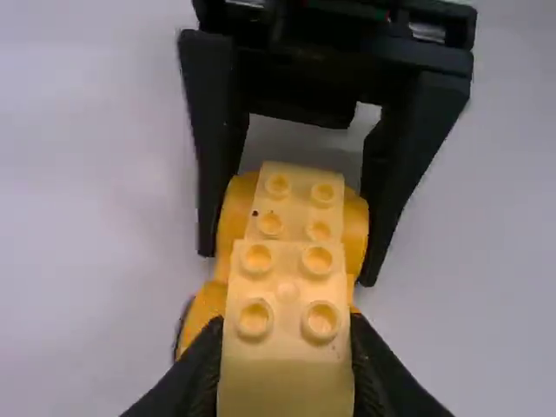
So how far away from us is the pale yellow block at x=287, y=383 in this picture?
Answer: 77 millimeters
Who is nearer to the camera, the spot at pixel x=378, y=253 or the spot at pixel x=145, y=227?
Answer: the spot at pixel x=378, y=253
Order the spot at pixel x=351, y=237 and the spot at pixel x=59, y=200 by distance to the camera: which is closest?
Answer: the spot at pixel x=351, y=237
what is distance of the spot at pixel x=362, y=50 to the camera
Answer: 108 millimeters
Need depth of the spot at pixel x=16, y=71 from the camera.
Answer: 198 millimeters
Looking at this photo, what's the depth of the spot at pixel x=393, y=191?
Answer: 120 millimeters
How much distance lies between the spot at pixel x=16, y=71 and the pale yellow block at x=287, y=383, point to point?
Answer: 234 millimeters
